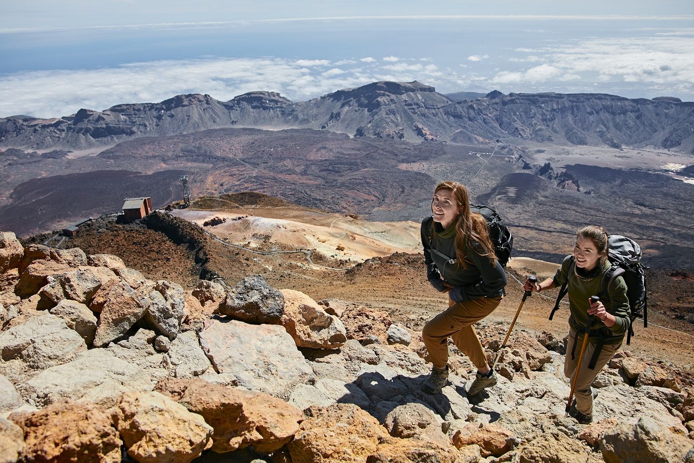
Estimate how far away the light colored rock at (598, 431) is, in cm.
374.4
